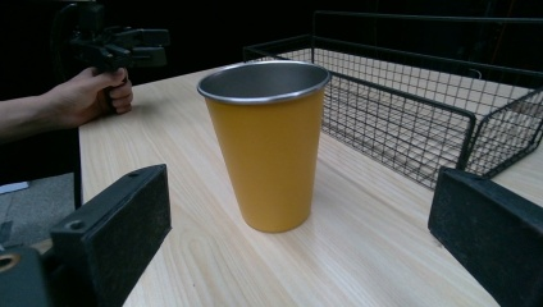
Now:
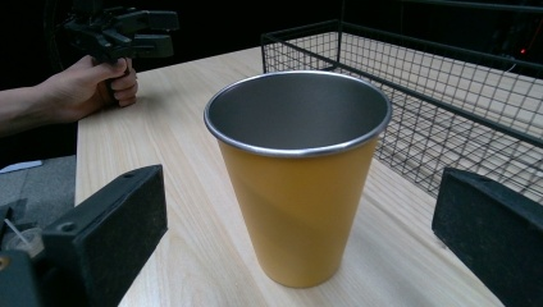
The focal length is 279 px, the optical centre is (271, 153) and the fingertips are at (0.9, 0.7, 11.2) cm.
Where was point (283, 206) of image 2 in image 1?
[258, 149]
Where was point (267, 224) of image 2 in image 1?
[247, 169]
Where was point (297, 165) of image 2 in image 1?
[266, 111]
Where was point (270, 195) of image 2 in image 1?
[248, 139]
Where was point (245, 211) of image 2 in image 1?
[230, 164]
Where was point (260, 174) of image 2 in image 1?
[239, 122]
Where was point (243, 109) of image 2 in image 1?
[227, 89]
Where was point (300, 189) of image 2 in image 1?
[270, 132]
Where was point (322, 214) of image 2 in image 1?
[288, 154]
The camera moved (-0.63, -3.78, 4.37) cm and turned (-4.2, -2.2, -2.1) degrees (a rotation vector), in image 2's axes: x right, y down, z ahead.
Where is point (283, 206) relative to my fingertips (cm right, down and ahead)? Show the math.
In image 1: (258, 149)
Lens distortion: small
Corrected for the turn = (258, 149) rotated by (4.2, 2.2, 2.1) degrees = (269, 128)
Disparity in y = 128 - 206 = -78 px
Pixels from centre = 128 - 153 = -25 px
Depth = (focal length × move down - pixels from centre × move ahead) / disparity = (279 × (-3.78) - (-25) × 4.37) / (-78) = (-1054.62 - (-109.25)) / (-78) = -945.37 / (-78) = 12.1 cm
Right of the camera = (x - centre x) × depth / focal length = (283 - 271) × 12.1 / 279 = 0.5 cm
Down from the camera = (y - centre y) × depth / focal length = (206 - 153) × 12.1 / 279 = 2.3 cm
Offset = (right, down, depth) - fingertips = (0.5, 2.3, 12.1) - (0.9, 0.7, 11.2) = (-0.4, 1.6, 0.9) cm
Between the fingers? no
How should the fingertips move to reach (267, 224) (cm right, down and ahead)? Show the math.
In image 1: (247, 169)
Lens distortion: small
Corrected for the turn = (247, 169) rotated by (4.2, 2.2, 2.1) degrees = (258, 148)
Disparity in y = 148 - 224 = -76 px
Pixels from centre = 148 - 153 = -5 px
Depth = (focal length × move down - pixels from centre × move ahead) / disparity = (279 × (-3.78) - (-5) × 4.37) / (-76) = (-1054.62 - (-21.85)) / (-76) = -1032.77 / (-76) = 13.6 cm
Right of the camera = (x - centre x) × depth / focal length = (267 - 271) × 13.6 / 279 = -0.2 cm
Down from the camera = (y - centre y) × depth / focal length = (224 - 153) × 13.6 / 279 = 3.5 cm
Offset = (right, down, depth) - fingertips = (-0.2, 3.5, 13.6) - (0.9, 0.7, 11.2) = (-1.1, 2.8, 2.4) cm
Between the fingers? no
